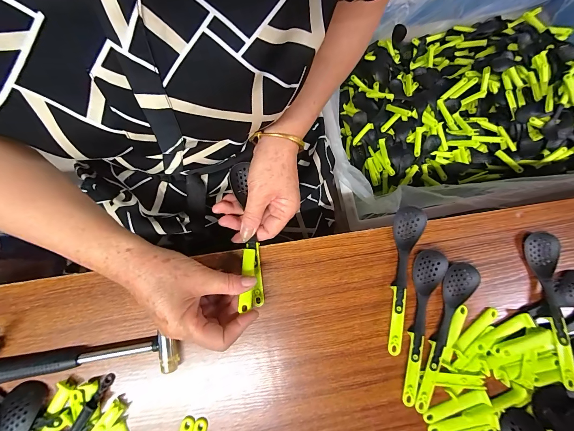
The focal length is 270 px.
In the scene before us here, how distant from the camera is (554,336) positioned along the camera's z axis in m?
0.323

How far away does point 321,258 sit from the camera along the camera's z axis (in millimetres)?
342

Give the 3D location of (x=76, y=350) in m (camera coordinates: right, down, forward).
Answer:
(-0.244, 0.156, 0.311)

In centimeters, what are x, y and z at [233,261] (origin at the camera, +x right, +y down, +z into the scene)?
(-6.7, 5.7, 33.8)

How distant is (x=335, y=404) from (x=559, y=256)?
1.112 ft

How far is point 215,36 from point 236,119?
0.062 meters

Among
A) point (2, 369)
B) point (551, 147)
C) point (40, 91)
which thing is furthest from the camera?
point (551, 147)

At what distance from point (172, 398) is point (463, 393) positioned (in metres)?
0.338

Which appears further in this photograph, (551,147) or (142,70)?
(551,147)

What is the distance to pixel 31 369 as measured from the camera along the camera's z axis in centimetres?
29.9

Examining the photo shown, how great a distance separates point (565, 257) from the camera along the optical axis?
347 mm

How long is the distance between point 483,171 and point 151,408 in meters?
0.857

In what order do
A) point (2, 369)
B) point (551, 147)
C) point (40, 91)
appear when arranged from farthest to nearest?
point (551, 147) > point (2, 369) > point (40, 91)

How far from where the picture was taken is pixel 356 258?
1.130 feet

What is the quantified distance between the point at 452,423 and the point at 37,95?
49.3 cm

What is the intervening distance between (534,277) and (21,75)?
0.539m

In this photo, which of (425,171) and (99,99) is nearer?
(99,99)

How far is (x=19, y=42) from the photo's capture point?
0.494ft

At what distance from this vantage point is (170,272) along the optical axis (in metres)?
0.257

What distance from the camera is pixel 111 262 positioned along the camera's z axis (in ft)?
0.833

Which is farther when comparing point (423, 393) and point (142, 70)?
point (423, 393)

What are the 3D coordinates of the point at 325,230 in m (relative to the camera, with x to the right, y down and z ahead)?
(0.070, 0.028, 0.489)

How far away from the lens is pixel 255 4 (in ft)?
0.536
